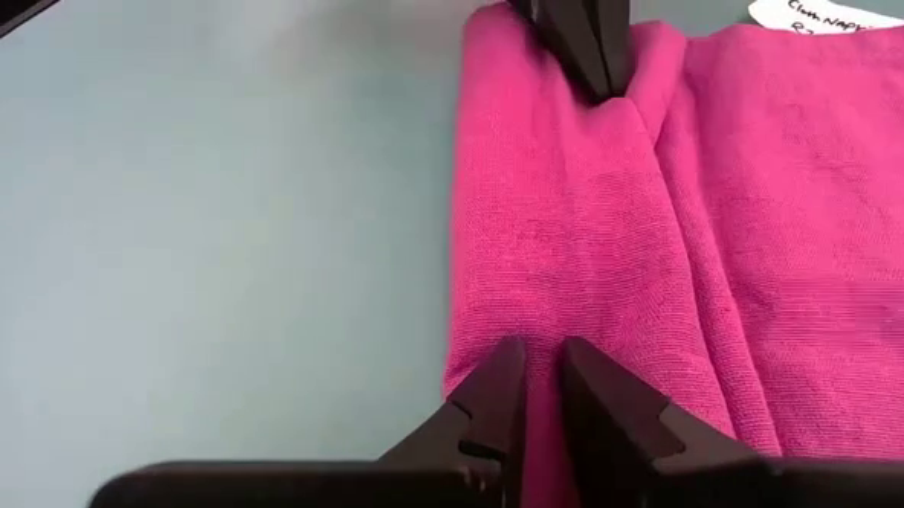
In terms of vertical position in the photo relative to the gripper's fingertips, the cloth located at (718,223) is further up.
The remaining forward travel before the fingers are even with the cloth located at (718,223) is 29 mm.
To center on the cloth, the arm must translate right.
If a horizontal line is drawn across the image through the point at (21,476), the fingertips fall above it.
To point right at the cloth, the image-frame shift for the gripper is up.
